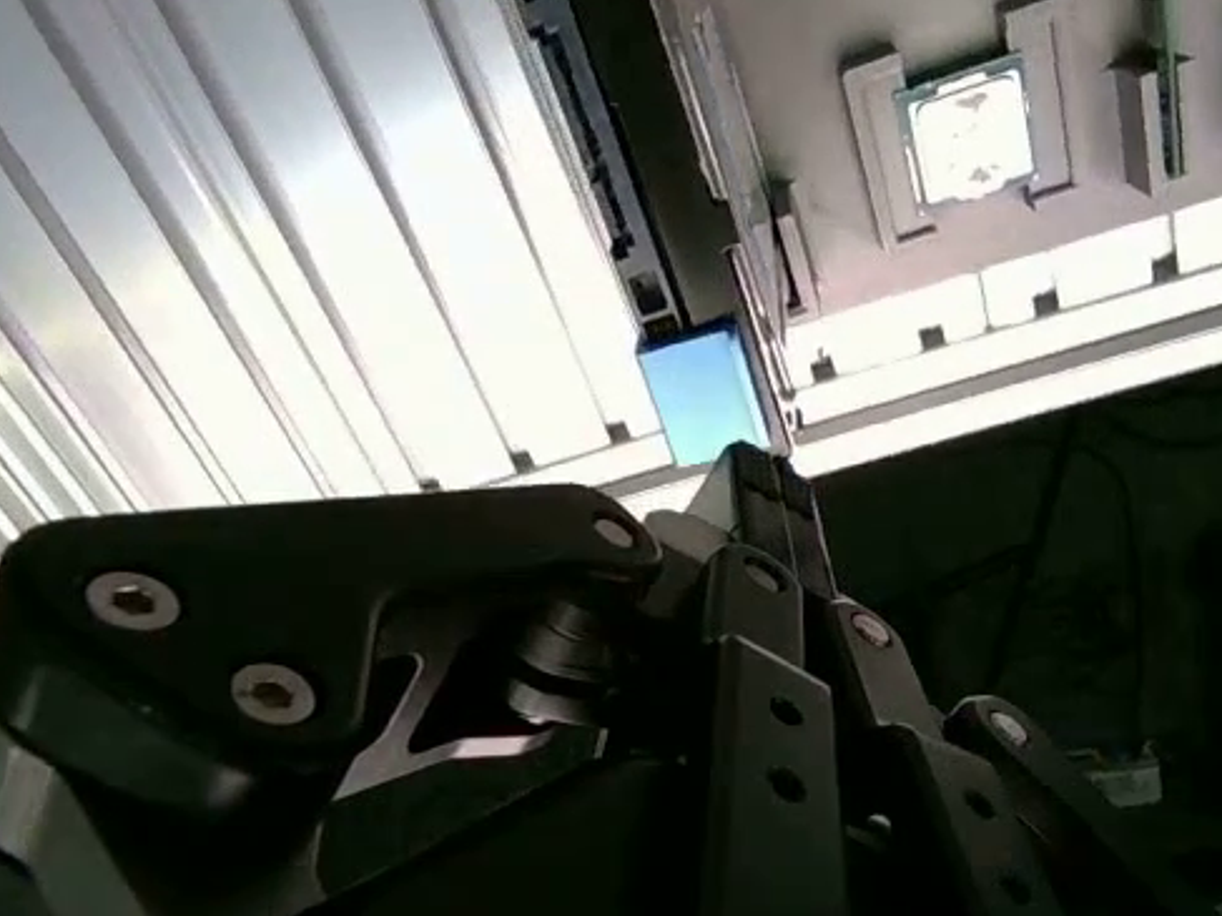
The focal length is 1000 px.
Work out how far the processor chip is from the camera's viewpoint. Give it in centimeters. No need to be exact. Spell it out.
=> twenty-nine centimetres
Please work out how wide the processor chip is. Give it in centimeters. No need to be exact. Spell it out.
=> four centimetres
